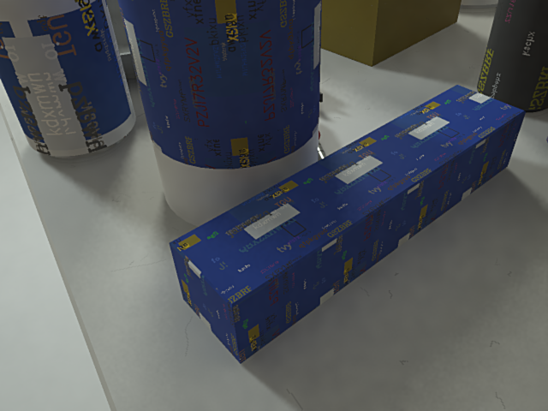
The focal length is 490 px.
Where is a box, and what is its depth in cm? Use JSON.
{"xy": [339, 217], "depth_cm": 20.0}
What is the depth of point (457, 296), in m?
0.213
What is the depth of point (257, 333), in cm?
18.9
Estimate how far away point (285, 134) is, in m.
0.222
